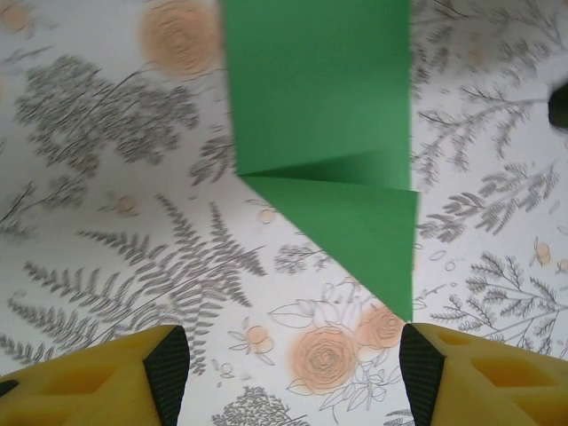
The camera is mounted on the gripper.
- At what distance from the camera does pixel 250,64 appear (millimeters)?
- about 188 mm
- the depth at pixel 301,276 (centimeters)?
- about 19.8 cm
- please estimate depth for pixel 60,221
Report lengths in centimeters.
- about 17.4 cm
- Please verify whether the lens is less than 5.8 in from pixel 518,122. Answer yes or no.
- no
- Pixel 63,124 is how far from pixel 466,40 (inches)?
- about 9.2 in
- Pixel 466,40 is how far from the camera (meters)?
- about 0.211 m
